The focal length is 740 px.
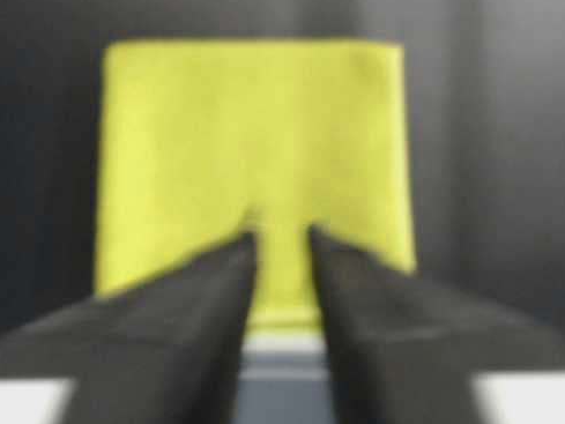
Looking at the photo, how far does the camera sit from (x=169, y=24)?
0.399 meters

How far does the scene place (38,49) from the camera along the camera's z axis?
0.396m

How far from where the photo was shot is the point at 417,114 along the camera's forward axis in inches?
15.29

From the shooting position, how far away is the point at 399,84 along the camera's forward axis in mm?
375

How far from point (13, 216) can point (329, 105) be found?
0.170 m

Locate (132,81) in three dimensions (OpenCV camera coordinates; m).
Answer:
(-0.076, -0.066, 0.375)

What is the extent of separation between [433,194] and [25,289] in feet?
0.695

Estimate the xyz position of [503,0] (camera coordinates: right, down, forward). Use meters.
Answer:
(0.122, -0.117, 0.401)

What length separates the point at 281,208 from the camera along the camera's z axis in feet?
1.176

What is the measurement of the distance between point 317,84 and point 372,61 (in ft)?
0.102

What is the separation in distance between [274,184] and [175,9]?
117mm

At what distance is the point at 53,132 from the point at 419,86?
19.5 cm

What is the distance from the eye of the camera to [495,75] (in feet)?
1.288

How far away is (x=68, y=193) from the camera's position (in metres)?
0.380

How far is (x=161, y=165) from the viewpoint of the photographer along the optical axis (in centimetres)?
36.4

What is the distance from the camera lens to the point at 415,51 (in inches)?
15.58

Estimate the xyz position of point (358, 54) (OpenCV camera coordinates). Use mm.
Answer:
(39, -81, 377)

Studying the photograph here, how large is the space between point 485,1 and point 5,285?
29.4 cm
